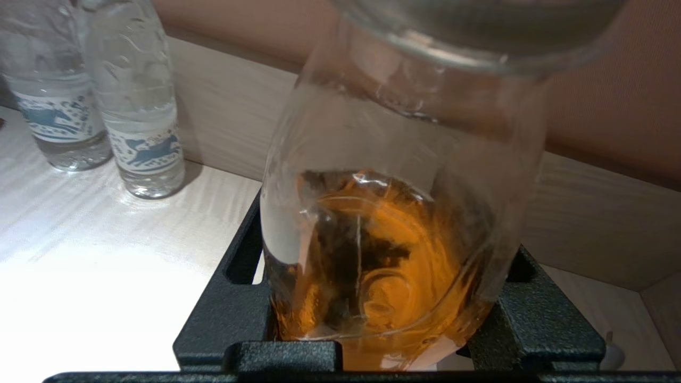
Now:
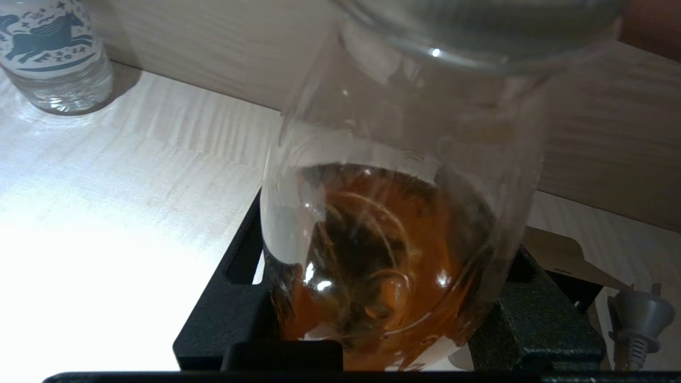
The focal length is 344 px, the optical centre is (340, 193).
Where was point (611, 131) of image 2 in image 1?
[553, 209]
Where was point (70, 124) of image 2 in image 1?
[154, 206]
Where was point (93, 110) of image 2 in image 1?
[169, 195]
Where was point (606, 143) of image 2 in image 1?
[553, 218]
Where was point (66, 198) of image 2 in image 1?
[152, 260]
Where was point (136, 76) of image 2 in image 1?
[199, 169]
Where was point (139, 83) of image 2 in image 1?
[201, 175]
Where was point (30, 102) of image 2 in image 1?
[127, 191]
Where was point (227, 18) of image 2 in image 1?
[272, 133]
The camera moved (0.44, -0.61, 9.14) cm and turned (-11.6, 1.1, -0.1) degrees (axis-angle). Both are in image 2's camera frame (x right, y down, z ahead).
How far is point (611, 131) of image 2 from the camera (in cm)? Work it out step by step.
In image 1: (553, 209)
Lens distortion: small
With the camera's turn undone = (553, 209) rotated by (11.6, -1.1, 0.1) degrees = (546, 139)
Shift in x = 546 - 611 = -65 px
Pixels from centre = 546 - 340 = 206 px
Depth = (focal length * move right - pixels from centre * move ahead) / shift = (344 * 0.44 - 206 * 9.14) / (-65) = (151.36 - 1882.84) / (-65) = -1731.48 / (-65) = 26.6 cm
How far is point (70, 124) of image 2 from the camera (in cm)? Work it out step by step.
In image 1: (154, 206)
Lens distortion: small
With the camera's turn undone = (154, 206) rotated by (11.6, -1.1, 0.1) degrees = (143, 135)
Shift in x = 143 - 70 = 73 px
Pixels from centre = 143 - 340 = -197 px
Depth = (focal length * move right - pixels from centre * move ahead) / shift = (344 * 0.44 - (-197) * 9.14) / 73 = (151.36 - (-1800.58)) / 73 = 1951.94 / 73 = 26.7 cm
